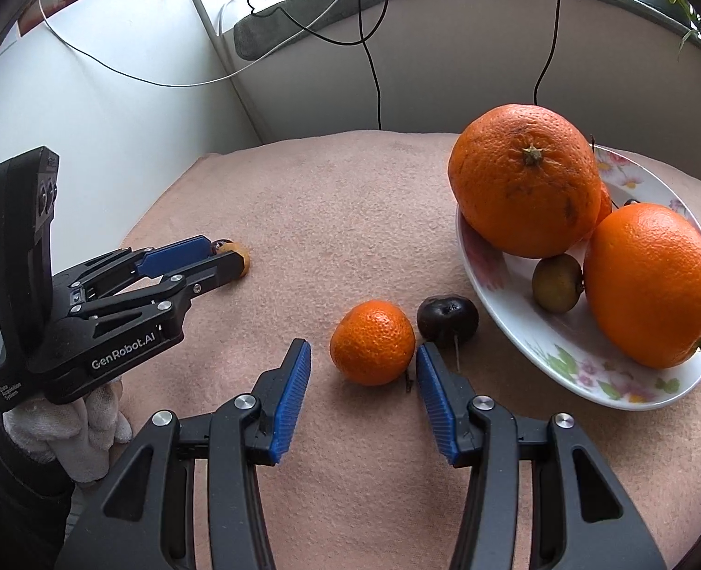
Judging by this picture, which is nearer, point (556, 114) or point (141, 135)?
point (556, 114)

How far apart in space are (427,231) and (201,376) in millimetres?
167

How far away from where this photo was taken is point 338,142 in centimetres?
26.9

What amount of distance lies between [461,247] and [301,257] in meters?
0.107

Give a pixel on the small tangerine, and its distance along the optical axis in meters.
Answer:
(372, 342), 0.108 meters

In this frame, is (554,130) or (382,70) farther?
(382,70)

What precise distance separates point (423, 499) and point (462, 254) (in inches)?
4.16

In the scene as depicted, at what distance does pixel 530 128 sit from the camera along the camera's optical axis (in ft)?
0.268

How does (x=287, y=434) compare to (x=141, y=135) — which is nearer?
(x=287, y=434)

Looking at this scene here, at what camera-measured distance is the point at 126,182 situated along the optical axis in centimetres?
28.4

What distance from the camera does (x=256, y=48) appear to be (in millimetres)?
322

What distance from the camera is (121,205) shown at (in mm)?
286

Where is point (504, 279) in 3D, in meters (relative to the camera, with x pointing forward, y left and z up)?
(0.115, -0.069, 0.002)

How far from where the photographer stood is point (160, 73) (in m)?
0.266

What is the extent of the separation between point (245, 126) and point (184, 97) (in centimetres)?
15.0

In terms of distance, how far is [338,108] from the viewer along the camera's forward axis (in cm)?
38.6

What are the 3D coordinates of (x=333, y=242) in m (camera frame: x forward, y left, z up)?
(0.188, 0.011, 0.028)

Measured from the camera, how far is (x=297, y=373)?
9.9 cm
